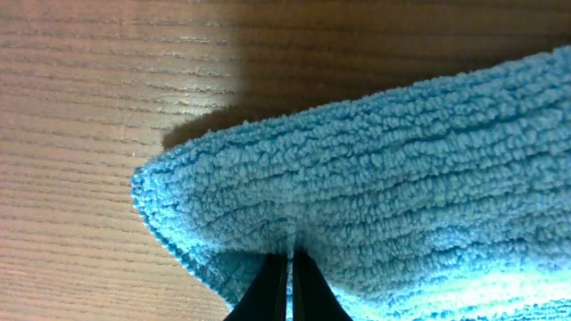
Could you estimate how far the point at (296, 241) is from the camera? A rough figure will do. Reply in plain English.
Looks like 85 millimetres.

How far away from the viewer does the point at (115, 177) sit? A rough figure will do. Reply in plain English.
Around 91 millimetres.

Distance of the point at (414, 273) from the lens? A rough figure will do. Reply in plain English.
Maybe 85 millimetres.

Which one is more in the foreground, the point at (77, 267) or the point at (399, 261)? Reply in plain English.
The point at (399, 261) is closer.

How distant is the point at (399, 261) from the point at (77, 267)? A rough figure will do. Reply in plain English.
I'd say 117 millimetres.

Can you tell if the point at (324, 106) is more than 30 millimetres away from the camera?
yes

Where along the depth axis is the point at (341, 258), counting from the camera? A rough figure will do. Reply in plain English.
The depth is 84 millimetres.

